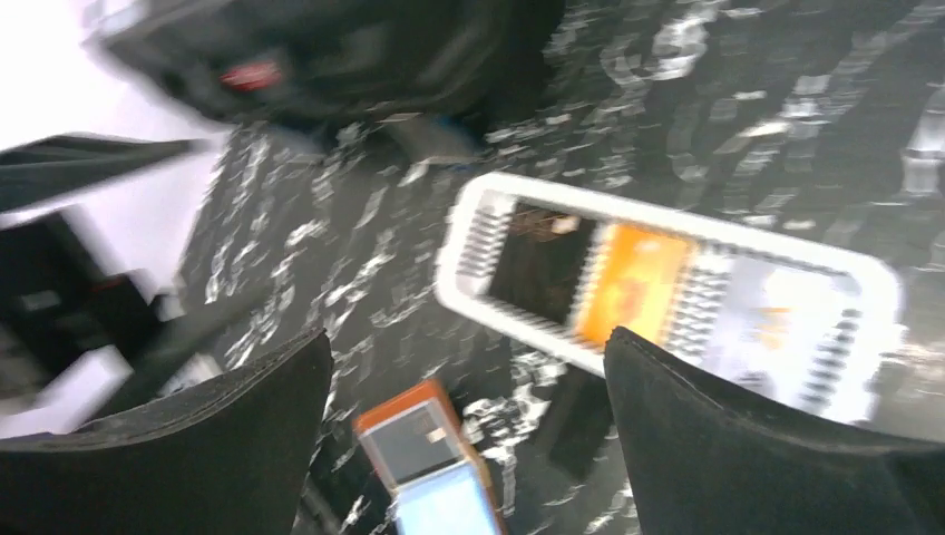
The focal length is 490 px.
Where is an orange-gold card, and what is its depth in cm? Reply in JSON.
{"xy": [641, 266], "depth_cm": 32.5}
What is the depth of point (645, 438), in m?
0.11
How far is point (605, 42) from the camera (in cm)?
37.0
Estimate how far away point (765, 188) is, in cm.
29.8
